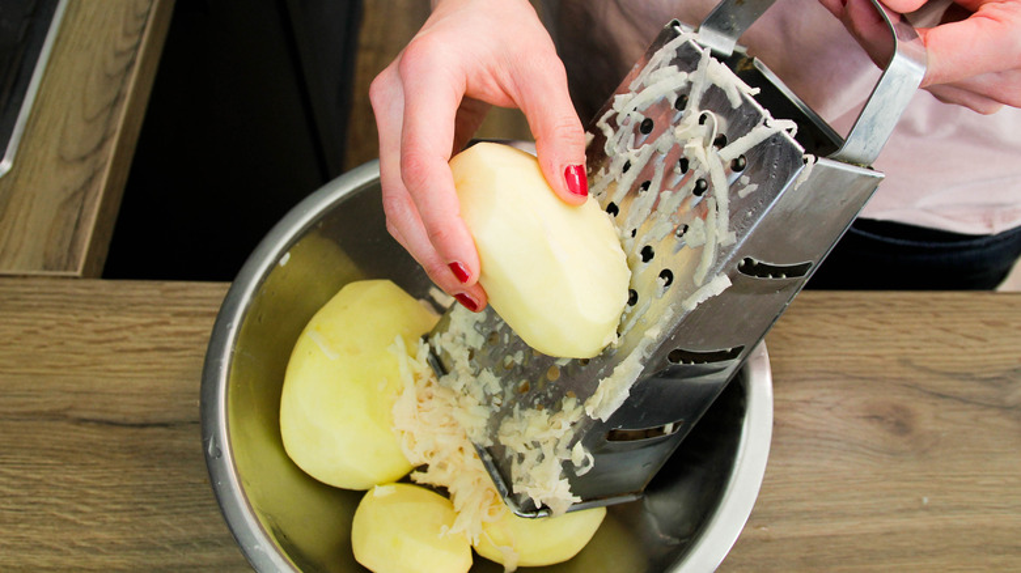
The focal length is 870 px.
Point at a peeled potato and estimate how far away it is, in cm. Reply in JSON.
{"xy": [542, 253], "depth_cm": 32.2}
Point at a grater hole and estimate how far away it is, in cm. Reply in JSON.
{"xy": [703, 355], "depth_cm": 33.7}
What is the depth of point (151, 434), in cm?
44.3
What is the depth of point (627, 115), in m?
0.343
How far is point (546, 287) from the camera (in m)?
0.325
